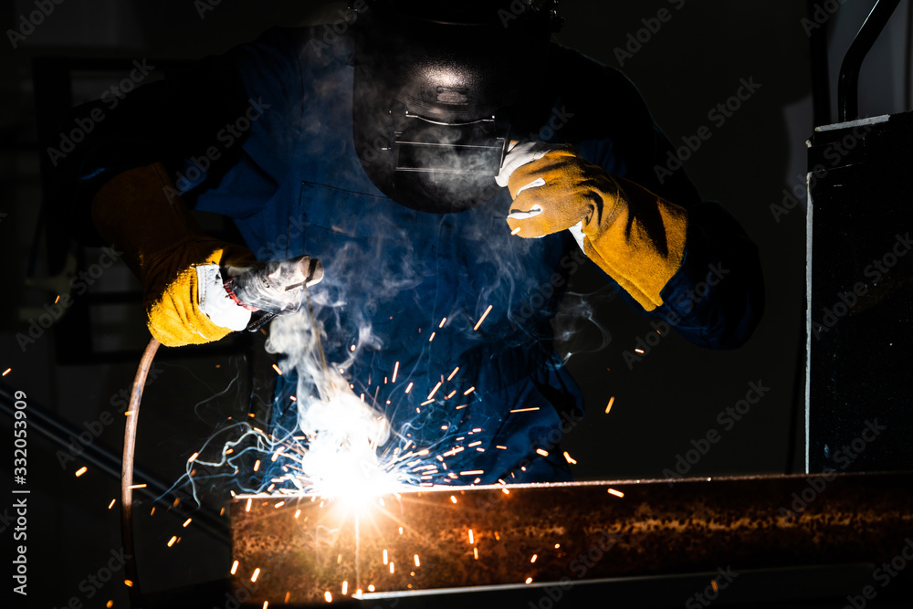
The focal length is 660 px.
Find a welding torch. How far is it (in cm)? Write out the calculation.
Position in the image: (274, 288)
Opposite edges: (237, 303), (322, 268)
Apparent span = sqrt((322 - 237)^2 + (303 - 268)^2) = 92 px
Real span ≈ 11.5 cm
Distance from the camera = focal length * real span / apparent span = 660 * 11.5 / 92 = 82.5 cm
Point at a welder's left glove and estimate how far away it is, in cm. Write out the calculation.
Position in the image: (597, 216)
Opposite edges: (506, 158), (677, 267)
Apparent span = sqrt((677 - 506)^2 + (267 - 158)^2) = 203 px
Real span ≈ 30.8 cm
Distance from the camera = focal length * real span / apparent span = 660 * 30.8 / 203 = 100.1 cm
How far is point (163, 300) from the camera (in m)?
0.895
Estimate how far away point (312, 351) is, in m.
1.178
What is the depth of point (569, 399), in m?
1.220
